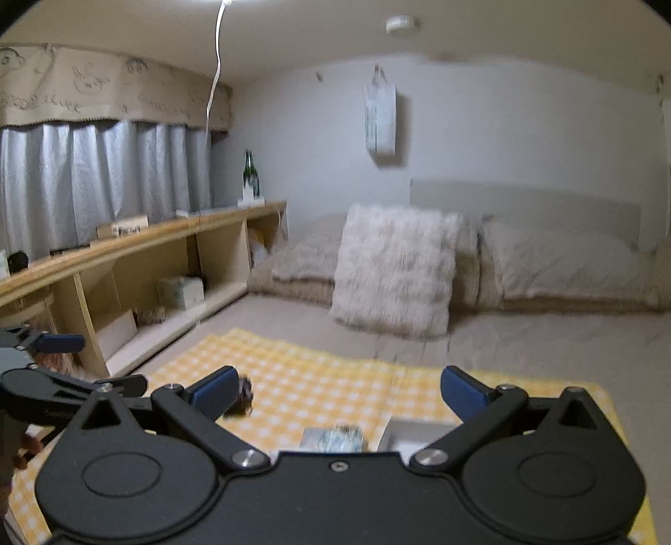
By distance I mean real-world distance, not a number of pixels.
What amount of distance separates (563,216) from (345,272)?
98.1 cm

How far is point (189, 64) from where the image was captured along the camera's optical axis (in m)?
0.902

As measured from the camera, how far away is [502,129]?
1.035 meters

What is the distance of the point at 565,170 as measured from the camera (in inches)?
39.54

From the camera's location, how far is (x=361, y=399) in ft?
1.953

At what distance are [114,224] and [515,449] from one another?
90.8 cm

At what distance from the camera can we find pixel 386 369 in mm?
681

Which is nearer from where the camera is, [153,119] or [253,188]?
[153,119]

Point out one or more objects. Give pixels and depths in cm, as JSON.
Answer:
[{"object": "box", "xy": [414, 432], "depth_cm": 46.1}, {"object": "cloth", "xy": [319, 377], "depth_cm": 67.6}]

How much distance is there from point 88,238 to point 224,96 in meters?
0.962

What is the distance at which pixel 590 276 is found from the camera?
800mm

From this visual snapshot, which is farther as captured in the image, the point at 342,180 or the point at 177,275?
the point at 342,180

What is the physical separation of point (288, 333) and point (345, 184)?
0.740m

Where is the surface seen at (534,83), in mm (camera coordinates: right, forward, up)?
(811, 908, 872)

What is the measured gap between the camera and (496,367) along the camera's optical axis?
2.124 ft

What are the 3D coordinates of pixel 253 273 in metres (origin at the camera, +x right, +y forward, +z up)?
(-0.322, 1.113, 0.062)

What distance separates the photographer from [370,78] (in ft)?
3.602

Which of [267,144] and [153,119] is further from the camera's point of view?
[267,144]
